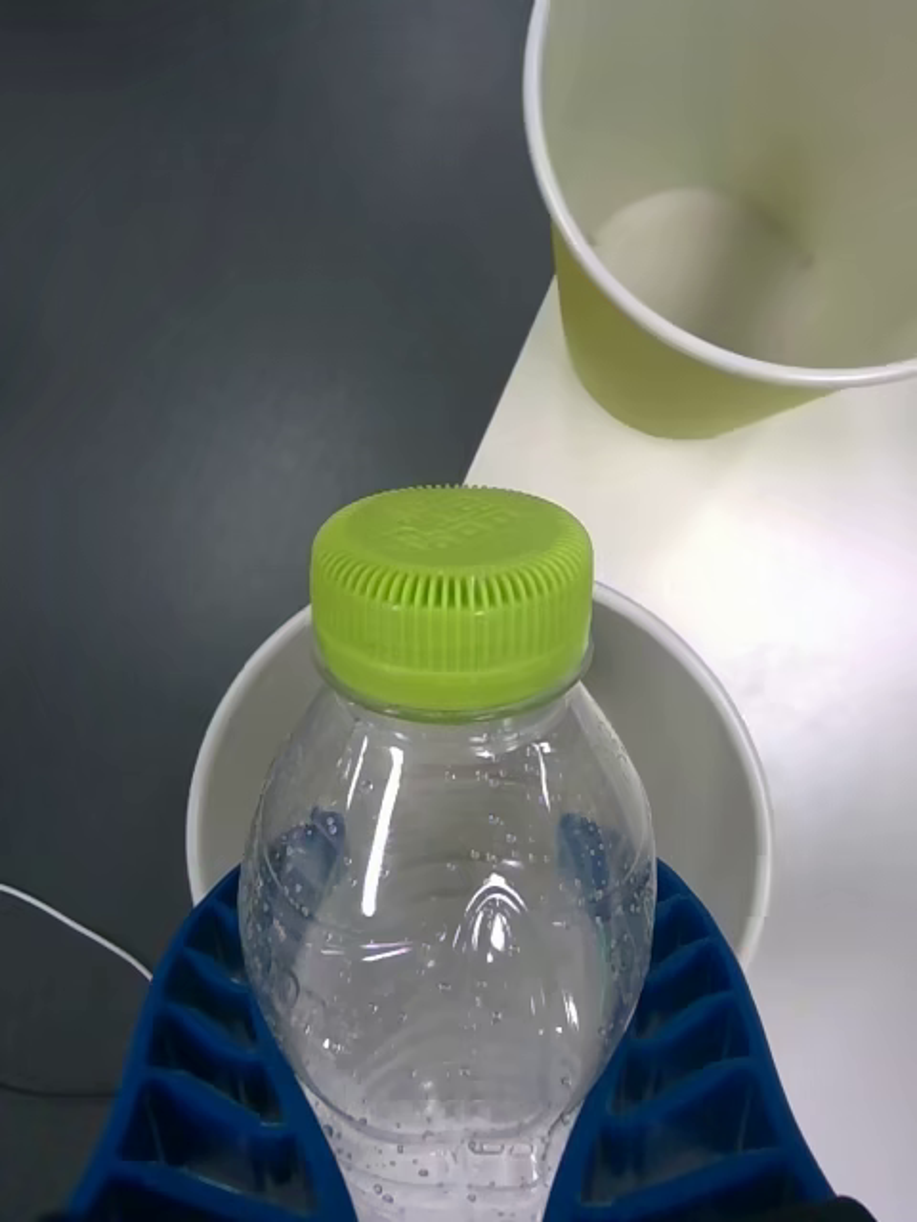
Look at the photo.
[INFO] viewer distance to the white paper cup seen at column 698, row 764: 11.7 inches
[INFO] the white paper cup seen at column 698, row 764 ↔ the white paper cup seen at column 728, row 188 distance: 14.6 inches
